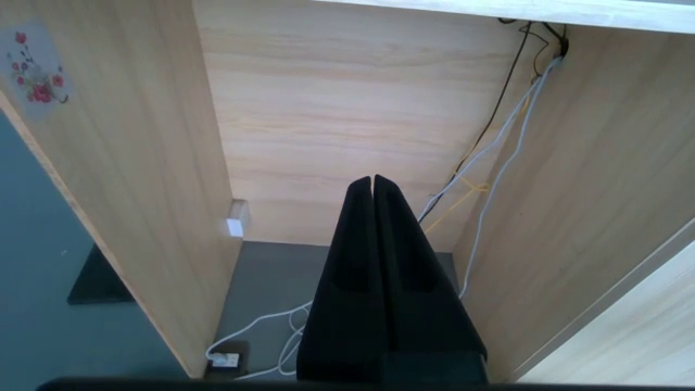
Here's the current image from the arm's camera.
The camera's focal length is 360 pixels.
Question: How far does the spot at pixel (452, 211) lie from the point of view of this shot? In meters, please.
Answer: about 1.123 meters

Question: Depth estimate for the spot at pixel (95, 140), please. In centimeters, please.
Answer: about 47.6 centimeters

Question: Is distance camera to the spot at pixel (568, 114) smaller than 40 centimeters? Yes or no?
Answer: no

